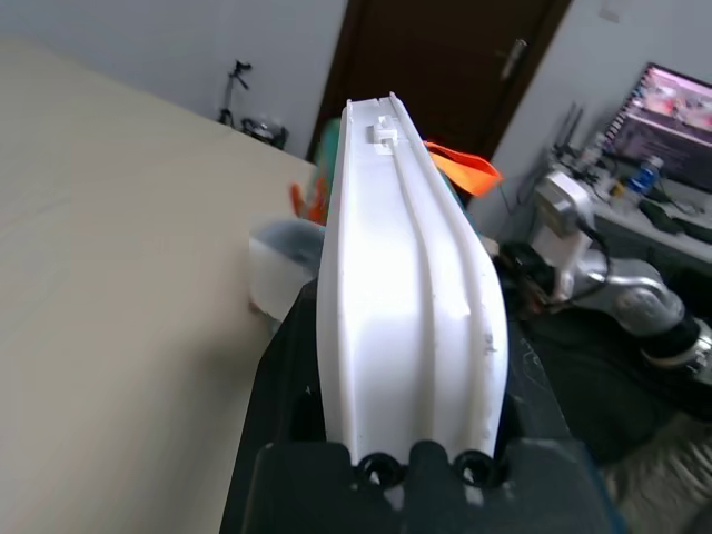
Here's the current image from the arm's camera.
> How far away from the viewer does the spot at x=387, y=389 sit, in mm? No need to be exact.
About 73 mm
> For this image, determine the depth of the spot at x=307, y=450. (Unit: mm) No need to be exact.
About 65 mm
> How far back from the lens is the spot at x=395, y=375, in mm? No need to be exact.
About 74 mm
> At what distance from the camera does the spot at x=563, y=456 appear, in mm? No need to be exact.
About 64 mm
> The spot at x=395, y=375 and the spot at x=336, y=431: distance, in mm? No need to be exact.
About 13 mm
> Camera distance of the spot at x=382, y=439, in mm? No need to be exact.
About 72 mm
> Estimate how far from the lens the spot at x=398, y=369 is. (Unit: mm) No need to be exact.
About 74 mm
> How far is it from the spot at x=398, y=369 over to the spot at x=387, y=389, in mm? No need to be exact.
About 4 mm
